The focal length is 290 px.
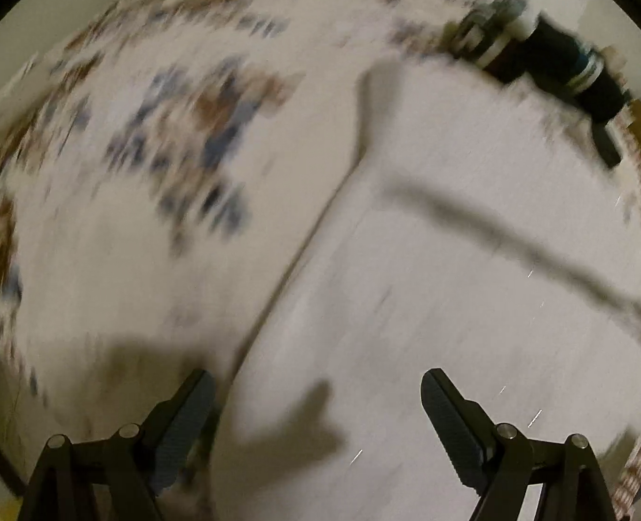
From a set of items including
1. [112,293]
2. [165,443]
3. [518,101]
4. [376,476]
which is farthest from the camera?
[518,101]

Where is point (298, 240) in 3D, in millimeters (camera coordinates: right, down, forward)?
(-15, -14, 193)

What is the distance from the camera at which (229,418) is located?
0.159 meters

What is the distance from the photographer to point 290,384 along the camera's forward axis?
0.160 m

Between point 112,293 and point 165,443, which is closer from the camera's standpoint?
point 165,443

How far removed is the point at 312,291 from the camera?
17.5cm

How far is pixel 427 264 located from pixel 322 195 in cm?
8.9

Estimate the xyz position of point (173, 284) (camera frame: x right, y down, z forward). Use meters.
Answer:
(-0.105, 0.016, 0.186)

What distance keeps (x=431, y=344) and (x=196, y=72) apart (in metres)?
0.349

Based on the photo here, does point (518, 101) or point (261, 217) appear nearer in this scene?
point (261, 217)

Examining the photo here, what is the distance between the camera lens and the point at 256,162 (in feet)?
0.716

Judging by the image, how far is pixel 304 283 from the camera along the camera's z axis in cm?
17.7

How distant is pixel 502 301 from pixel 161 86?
1.274ft

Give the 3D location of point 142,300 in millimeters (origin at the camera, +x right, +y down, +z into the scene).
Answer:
(-132, 27, 182)

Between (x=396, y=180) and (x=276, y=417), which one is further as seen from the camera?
(x=396, y=180)

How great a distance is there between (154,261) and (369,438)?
191mm

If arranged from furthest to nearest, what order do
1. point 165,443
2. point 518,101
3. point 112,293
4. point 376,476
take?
point 518,101, point 112,293, point 376,476, point 165,443

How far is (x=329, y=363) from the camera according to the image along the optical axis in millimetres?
164

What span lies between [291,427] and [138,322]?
134mm

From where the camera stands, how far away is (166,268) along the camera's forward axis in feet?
0.613

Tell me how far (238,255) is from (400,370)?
130 millimetres

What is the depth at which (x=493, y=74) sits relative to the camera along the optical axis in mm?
310

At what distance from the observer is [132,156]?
20.9 centimetres
